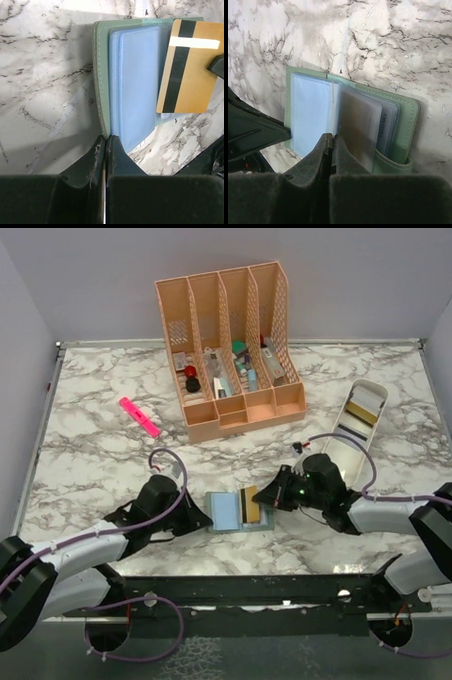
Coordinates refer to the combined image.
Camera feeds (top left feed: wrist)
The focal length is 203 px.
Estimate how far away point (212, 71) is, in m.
0.177
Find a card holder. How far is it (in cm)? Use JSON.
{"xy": [101, 79], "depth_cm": 12.5}
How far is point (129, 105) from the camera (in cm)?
15.0
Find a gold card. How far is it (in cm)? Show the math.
Position in the image: (189, 65)
Edge pixels: (185, 113), (204, 21)
Apparent span = √((204 - 185)² + (113 - 21)²) = 94 px
Real span ≈ 8.2 cm
Depth = focal length · real span / apparent span = 203 · 8.2 / 94 = 17.7 cm
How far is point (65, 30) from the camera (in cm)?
11.9
